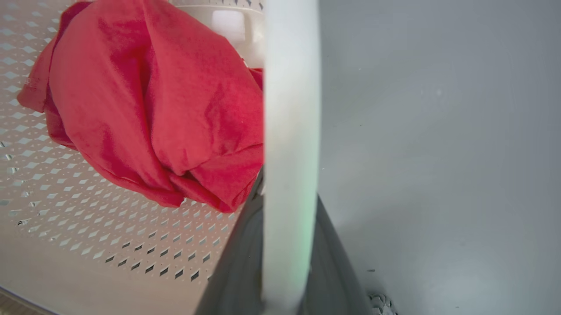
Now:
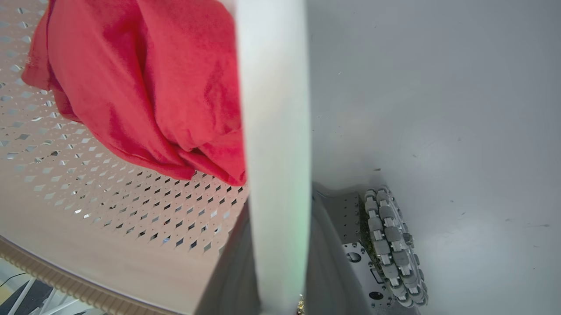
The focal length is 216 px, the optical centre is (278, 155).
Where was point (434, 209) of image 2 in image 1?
out of view
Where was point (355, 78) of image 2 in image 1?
[344, 172]
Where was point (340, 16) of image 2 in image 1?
[326, 110]
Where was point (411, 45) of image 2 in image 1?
[404, 144]
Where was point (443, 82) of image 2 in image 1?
[441, 183]
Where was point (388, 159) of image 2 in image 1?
[384, 258]
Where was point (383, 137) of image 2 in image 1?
[377, 235]
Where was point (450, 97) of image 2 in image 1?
[450, 200]
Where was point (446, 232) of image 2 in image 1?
out of view
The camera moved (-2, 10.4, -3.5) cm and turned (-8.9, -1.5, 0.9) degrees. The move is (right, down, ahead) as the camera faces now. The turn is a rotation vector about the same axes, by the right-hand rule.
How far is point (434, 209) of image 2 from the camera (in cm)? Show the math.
Same point in image 1: out of view, so can't triangulate
Estimated depth ≈ 41.4 cm
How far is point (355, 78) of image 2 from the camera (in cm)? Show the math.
Same point in image 1: (344, 172)
Lens distortion: small
Without the rotation = (344, 172) rotated by (8.9, 1.5, -0.9) degrees = (350, 137)
Parallax in y = 137 - 78 = 59 px
Pixels from centre = 137 - 155 = -18 px
Depth = (focal length × move down - pixels from centre × move ahead) / parallax = (216 × 10.4 - (-18) × (-3.5)) / 59 = (2246.4 - 63) / 59 = 2183.4 / 59 = 37.0 cm
